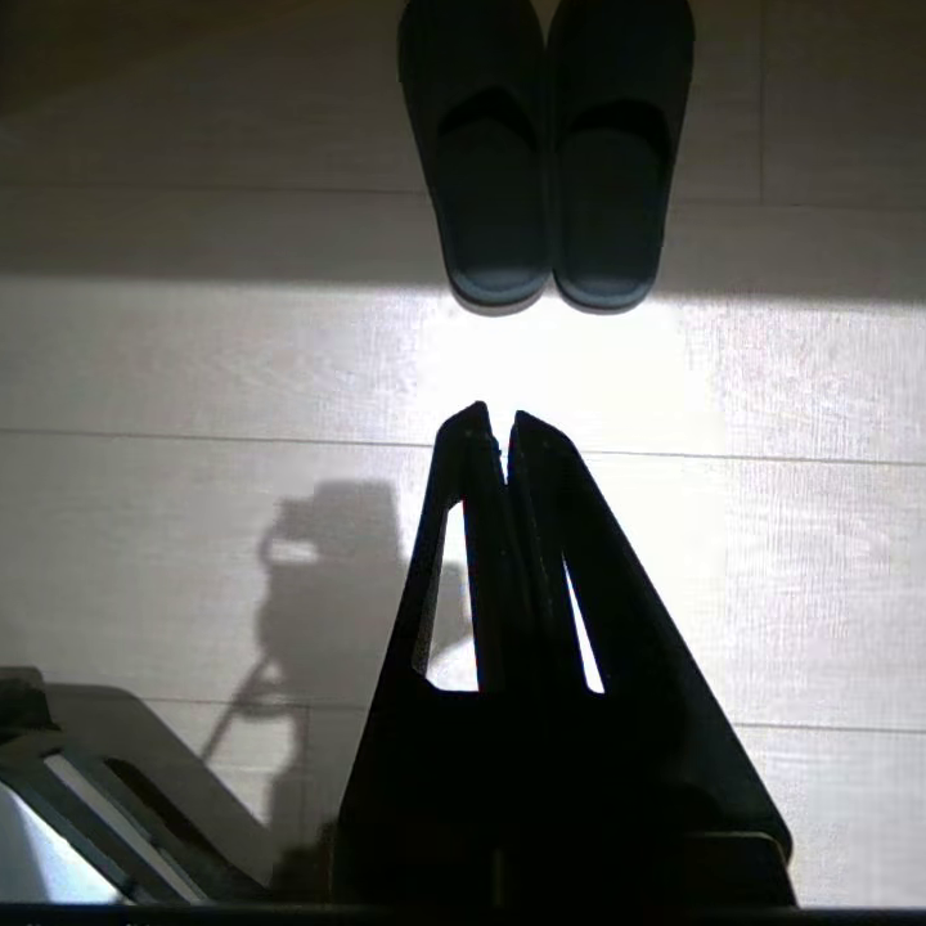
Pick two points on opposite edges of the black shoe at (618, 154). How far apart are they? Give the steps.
Physical size ≈ 8.9 cm
Edges: (553, 154), (675, 154)
Apparent size = 675 − 553 = 122 px
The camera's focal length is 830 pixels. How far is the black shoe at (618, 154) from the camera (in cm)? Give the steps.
Depth = focal length × physical size ÷ apparent size = 830 × 8.9 ÷ 122 = 60.5 cm
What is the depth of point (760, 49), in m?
0.640
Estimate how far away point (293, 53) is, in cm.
64.8
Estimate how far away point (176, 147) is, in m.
0.643
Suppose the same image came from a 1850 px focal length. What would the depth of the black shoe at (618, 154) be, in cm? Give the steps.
Depth = focal length × physical size ÷ apparent size = 1850 × 8.9 ÷ 122 = 135.0 cm
